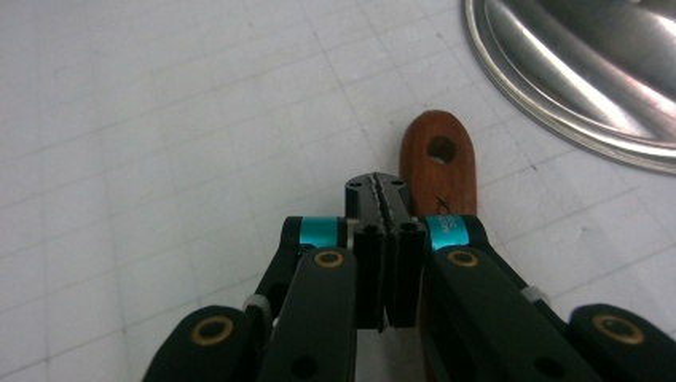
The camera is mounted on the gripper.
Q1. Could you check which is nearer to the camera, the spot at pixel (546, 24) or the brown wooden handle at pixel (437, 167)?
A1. It looks like the brown wooden handle at pixel (437, 167) is nearer.

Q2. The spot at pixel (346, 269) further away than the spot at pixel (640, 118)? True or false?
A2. false

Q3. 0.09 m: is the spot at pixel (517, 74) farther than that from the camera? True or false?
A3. true

